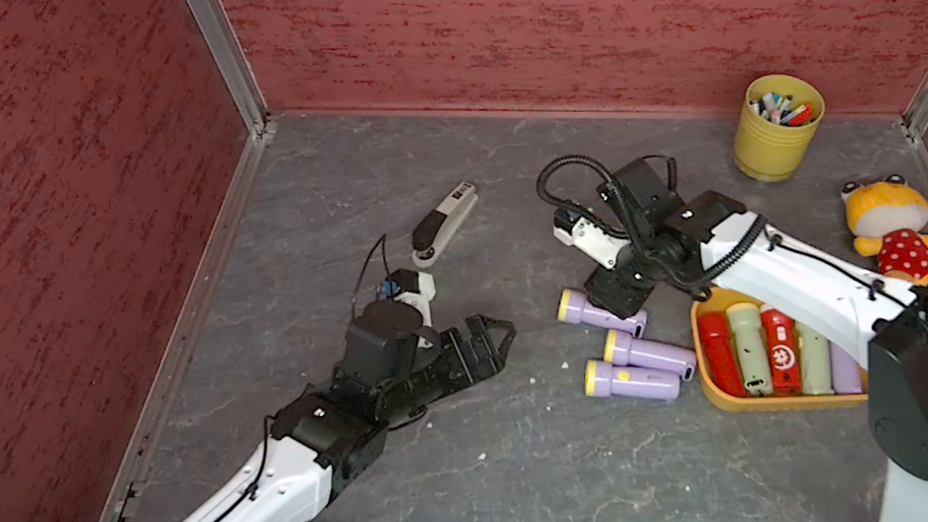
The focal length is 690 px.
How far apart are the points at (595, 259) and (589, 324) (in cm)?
18.3
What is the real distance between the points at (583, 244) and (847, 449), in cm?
42.9
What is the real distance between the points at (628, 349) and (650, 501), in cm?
18.3
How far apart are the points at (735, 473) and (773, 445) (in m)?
0.065
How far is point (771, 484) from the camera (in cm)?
84.5
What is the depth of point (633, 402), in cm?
90.2
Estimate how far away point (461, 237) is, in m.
1.067
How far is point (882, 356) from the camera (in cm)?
48.1
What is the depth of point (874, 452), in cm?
87.2
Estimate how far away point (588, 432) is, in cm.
88.2
